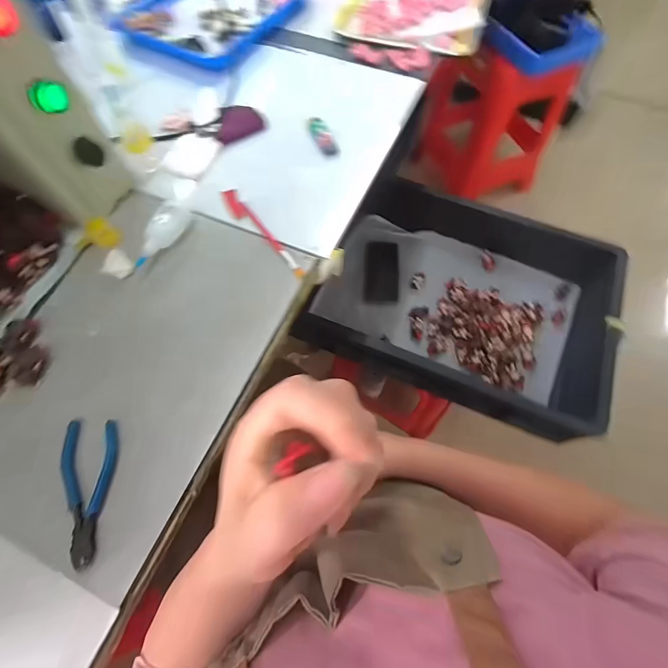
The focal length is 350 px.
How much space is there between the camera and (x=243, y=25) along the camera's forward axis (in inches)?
24.86

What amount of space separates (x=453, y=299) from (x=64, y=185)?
26.63 inches

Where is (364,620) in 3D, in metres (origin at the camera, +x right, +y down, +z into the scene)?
(0.019, 0.182, 0.223)

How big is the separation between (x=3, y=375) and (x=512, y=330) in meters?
0.806

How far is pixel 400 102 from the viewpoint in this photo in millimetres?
567

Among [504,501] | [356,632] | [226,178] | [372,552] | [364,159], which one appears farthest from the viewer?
[364,159]

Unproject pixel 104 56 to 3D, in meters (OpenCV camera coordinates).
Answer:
(-0.363, -0.437, 0.554)

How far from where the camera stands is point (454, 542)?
0.227m

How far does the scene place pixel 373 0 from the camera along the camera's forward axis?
67.2 centimetres

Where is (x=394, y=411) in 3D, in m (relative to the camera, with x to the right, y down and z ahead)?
(0.185, 0.237, 1.072)

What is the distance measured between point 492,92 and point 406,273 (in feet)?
2.936

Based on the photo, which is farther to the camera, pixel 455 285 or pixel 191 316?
pixel 455 285

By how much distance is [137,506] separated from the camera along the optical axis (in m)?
0.357

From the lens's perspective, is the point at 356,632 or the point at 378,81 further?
the point at 378,81

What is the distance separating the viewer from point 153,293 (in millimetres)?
444

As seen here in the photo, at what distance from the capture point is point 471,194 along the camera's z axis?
1.426 meters

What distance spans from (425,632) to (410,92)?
0.672m

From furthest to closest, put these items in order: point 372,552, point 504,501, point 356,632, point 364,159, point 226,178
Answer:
point 364,159 → point 226,178 → point 504,501 → point 372,552 → point 356,632

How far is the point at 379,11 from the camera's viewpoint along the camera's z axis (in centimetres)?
65.9

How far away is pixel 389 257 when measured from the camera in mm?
795

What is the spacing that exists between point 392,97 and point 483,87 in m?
0.914

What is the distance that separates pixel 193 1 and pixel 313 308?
1.999 ft

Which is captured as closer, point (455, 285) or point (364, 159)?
point (364, 159)
